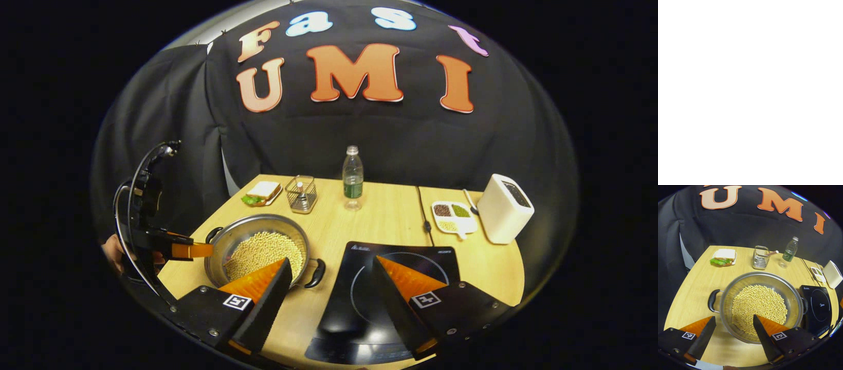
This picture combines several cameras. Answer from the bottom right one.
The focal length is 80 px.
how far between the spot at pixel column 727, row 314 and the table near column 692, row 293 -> Approximately 18.5 centimetres.
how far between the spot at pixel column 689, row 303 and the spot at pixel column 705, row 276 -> Approximately 16.2 centimetres.
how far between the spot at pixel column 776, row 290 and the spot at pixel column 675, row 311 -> Approximately 42.8 centimetres.
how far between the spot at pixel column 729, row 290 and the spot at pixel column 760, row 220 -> Approximately 48.6 centimetres.
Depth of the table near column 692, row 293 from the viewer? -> Approximately 27.3 centimetres.
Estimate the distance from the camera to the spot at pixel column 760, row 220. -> Approximately 39.2 centimetres.
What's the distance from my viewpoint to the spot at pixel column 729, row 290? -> Approximately 24.7 centimetres.
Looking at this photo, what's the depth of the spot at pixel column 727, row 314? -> Approximately 23.1 centimetres.
